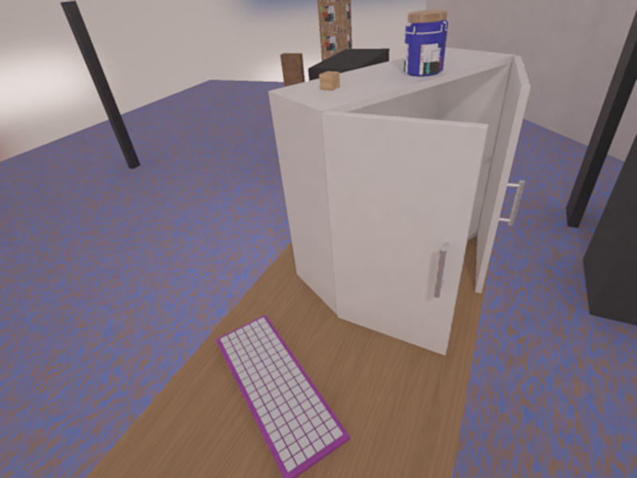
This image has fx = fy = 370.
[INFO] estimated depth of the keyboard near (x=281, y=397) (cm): 72.6
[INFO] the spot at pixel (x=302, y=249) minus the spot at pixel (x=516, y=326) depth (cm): -73.7
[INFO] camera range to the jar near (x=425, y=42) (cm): 70.9
